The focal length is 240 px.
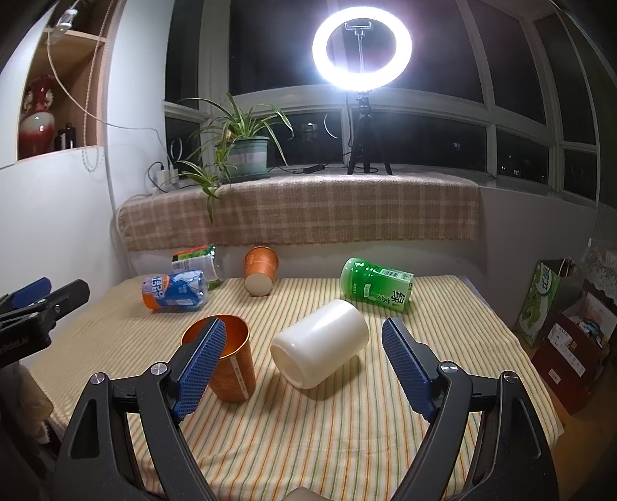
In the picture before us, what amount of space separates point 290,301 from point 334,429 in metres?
0.250

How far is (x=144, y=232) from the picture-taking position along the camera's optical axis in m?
0.530

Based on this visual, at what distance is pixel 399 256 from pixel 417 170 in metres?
0.845

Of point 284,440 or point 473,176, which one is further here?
point 473,176

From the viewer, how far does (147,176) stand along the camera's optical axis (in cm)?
64.6

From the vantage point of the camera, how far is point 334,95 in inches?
38.47

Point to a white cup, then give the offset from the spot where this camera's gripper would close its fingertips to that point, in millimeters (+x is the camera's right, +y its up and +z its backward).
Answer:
(319, 342), offset (15, -49, -96)

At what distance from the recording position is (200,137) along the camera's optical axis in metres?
1.045

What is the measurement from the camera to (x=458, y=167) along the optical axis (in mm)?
1063

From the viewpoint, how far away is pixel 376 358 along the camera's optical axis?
0.271 metres

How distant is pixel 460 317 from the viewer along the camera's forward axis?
12.39 inches

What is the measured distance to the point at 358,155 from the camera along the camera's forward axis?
523 mm

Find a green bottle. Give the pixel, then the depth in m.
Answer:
[376, 289], 0.360 m

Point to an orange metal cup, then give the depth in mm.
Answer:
(231, 362), 191 mm

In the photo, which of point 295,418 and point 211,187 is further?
point 211,187

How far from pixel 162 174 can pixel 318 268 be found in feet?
1.985

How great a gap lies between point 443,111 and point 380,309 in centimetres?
121.3

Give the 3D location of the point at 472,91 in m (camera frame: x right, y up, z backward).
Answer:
(0.978, 0.958, -0.861)

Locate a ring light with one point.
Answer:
[360, 48]

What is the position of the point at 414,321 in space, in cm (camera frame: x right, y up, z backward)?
(17.0, -10.0, -32.9)

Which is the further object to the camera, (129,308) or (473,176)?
(473,176)
